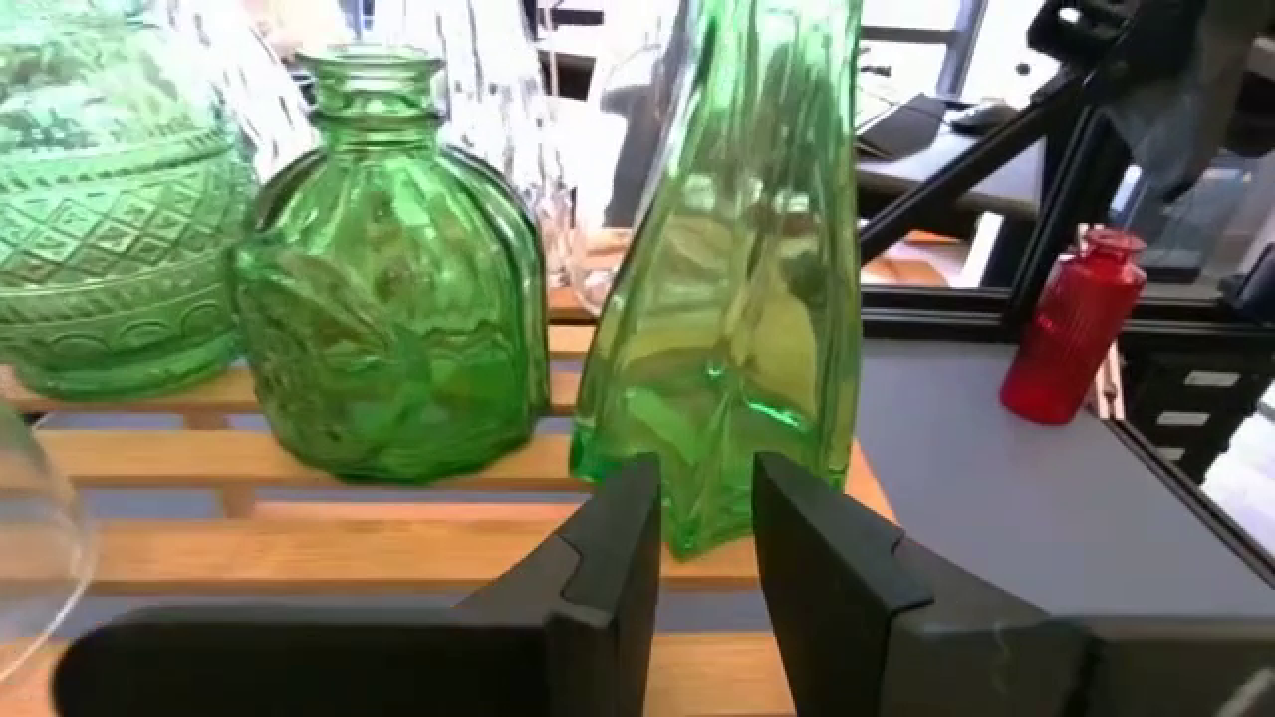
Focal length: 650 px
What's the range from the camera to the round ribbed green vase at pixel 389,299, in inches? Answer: 4.8 in
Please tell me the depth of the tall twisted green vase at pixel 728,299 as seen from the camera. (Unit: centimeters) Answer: 10.7 cm
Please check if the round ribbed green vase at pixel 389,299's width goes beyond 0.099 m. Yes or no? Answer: no
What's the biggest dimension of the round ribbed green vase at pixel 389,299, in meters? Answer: 0.085 m
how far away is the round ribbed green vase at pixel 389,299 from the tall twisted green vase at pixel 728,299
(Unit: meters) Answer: 0.063 m
